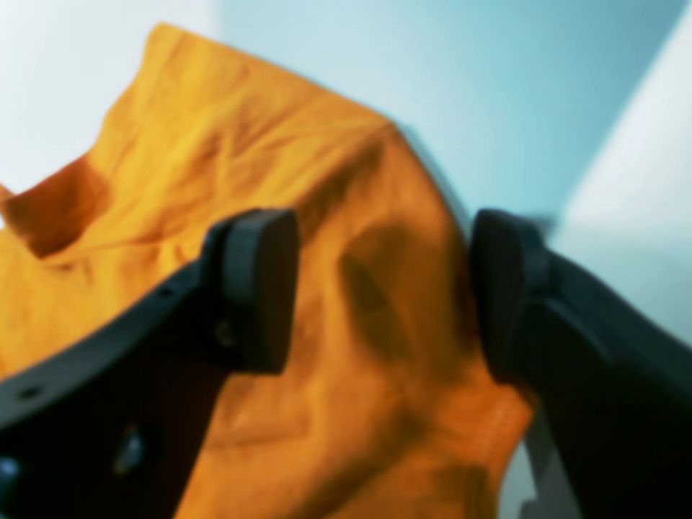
(1) If I'm looking through this camera, how far away is the surface at 331,150? Tell me briefly.
Solution: 5.6 in from the camera.
(2) How far does the camera sit from the surface at 406,282? Answer in a sentence.
Solution: It's 4.9 in away.
(3) Taking 9 in as the threshold, is the surface at 501,153 beyond it from the camera?
Solution: no
(4) which is deeper the surface at 413,343 or the surface at 76,217
Answer in a sentence.
Solution: My answer is the surface at 76,217.
(5) Is the distance from the camera to the surface at 369,177 greater than the distance to the surface at 574,410?
Solution: yes
(6) Estimate how far the surface at 369,177 lies from the surface at 501,153 in the physical scene. Answer in a sentence.
Solution: That's roughly 1.7 in.
(7) Length of the straight line joining the surface at 574,410 and the surface at 331,150? Answer in a sentence.
Solution: I'd say 4.4 in.
